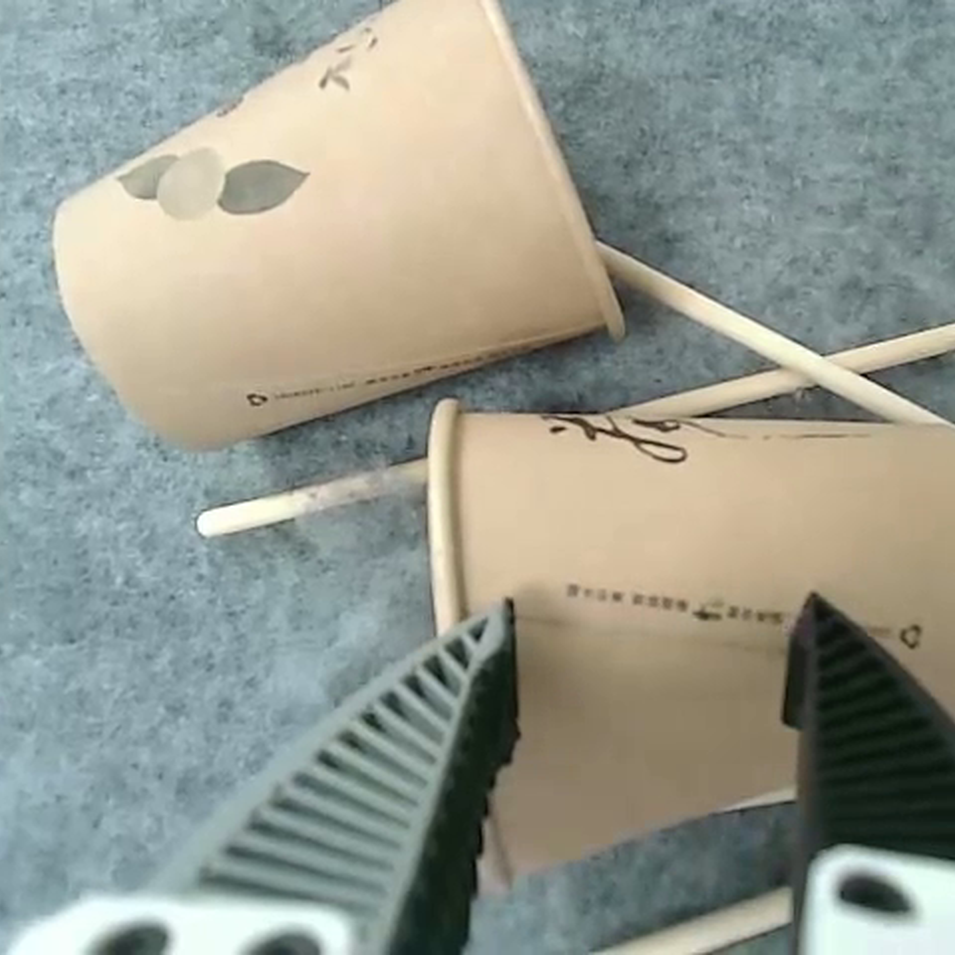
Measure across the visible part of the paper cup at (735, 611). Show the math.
Real size ≈ 6.2 cm
Opposite edges: (700, 420), (771, 799)
Apparent size = √((771 − 700)² + (799 − 420)²) = 386 px
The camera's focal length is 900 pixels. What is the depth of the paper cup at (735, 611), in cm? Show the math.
Depth = focal length × real size ÷ apparent size = 900 × 6.2 ÷ 386 = 14.5 cm
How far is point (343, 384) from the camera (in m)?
0.166
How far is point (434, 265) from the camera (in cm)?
15.2
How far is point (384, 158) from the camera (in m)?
0.147
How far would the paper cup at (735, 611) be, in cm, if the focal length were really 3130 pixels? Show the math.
Depth = focal length × real size ÷ apparent size = 3130 × 6.2 ÷ 386 = 50.3 cm
